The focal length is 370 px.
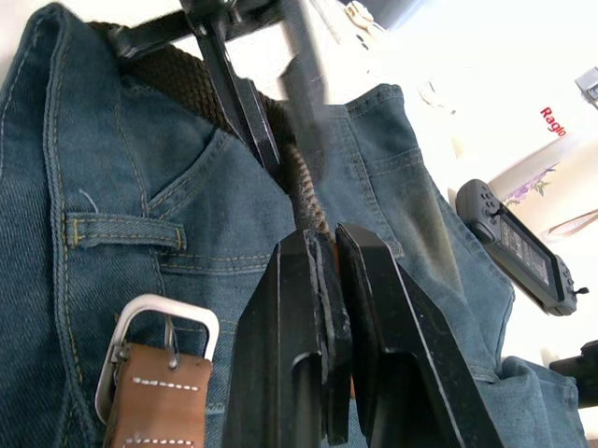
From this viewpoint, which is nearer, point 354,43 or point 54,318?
point 54,318

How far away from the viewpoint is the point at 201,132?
22.0 centimetres

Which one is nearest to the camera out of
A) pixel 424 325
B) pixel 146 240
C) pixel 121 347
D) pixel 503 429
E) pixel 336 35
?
pixel 424 325

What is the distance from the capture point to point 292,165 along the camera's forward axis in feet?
0.435

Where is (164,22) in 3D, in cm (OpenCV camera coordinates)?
(-6.1, -9.1, 16.7)

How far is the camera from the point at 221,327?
0.521 ft

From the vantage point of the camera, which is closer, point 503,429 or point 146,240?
point 146,240

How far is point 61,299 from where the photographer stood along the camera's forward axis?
0.413ft

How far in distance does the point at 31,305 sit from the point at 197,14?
4.77 inches

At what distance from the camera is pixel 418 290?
0.225ft

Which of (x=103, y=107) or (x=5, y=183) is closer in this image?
(x=5, y=183)

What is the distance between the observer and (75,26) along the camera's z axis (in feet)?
0.545

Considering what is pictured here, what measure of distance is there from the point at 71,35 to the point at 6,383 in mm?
146

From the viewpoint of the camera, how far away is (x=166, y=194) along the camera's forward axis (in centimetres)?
17.7

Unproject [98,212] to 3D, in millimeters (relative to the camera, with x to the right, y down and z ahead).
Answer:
(-81, -3, 147)

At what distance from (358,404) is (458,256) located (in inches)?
12.94

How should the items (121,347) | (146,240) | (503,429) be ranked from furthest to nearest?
(503,429)
(146,240)
(121,347)

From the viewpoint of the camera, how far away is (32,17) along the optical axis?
163 millimetres

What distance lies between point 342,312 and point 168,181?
14.7cm

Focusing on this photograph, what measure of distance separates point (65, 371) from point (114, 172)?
85 mm

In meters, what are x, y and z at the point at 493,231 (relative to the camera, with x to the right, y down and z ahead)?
(0.231, 0.015, 0.423)

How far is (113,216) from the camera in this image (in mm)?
151
